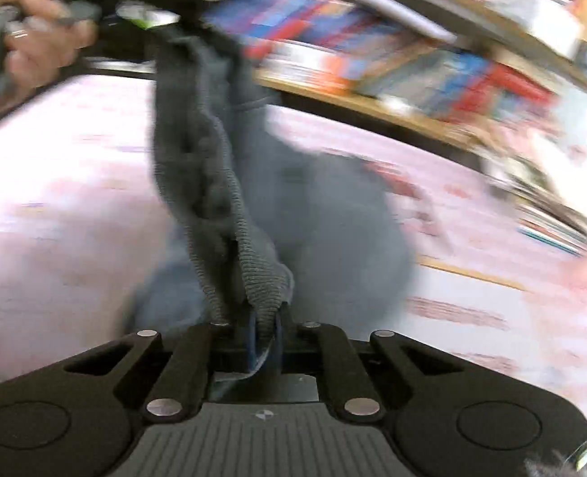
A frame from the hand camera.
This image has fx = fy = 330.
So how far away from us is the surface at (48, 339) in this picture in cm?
19.9cm
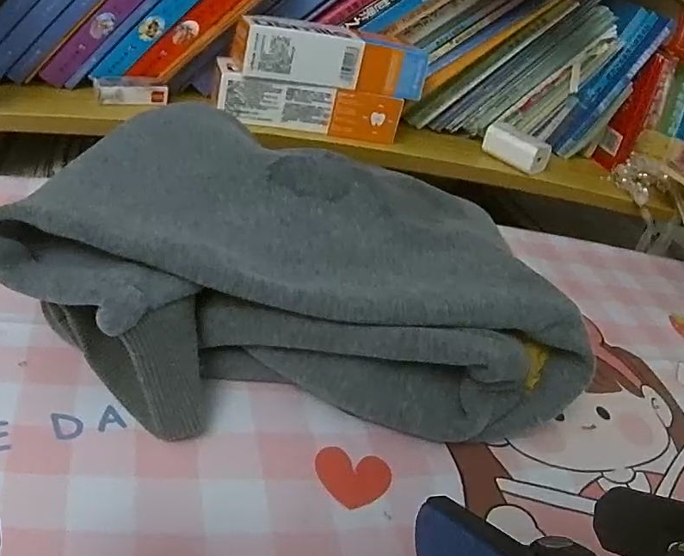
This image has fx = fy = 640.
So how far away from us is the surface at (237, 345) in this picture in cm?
27.6cm
